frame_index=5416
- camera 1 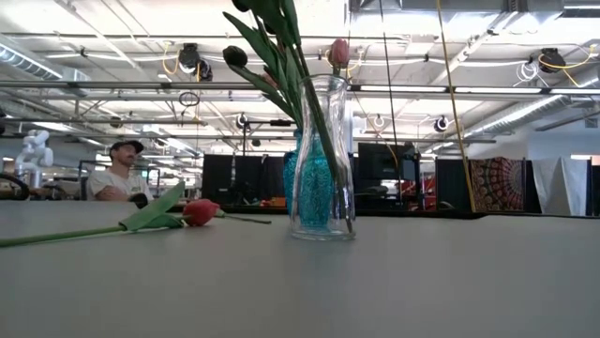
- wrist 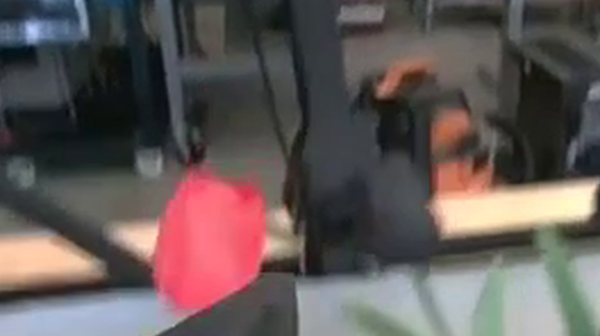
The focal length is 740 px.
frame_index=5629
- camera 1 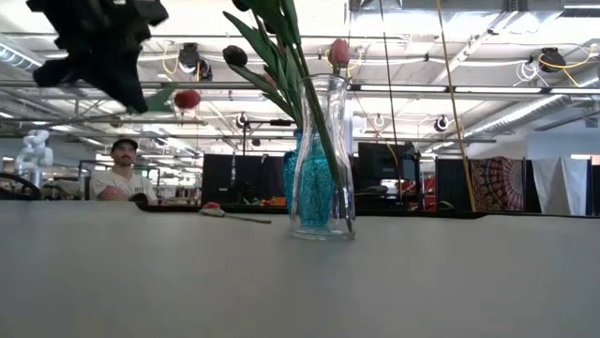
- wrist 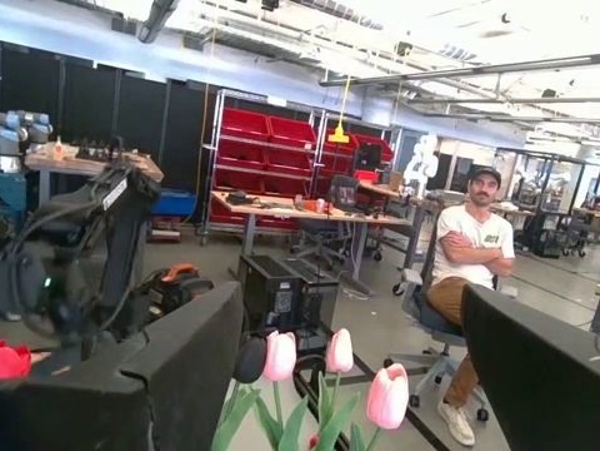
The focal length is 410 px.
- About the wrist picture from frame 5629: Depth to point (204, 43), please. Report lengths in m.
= 4.9
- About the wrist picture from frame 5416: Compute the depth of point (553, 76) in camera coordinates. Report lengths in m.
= 2.2
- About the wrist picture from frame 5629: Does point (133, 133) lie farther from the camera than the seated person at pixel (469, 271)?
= yes
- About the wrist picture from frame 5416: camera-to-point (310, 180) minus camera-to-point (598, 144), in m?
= -1.6
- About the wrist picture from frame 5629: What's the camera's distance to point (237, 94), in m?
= 4.5
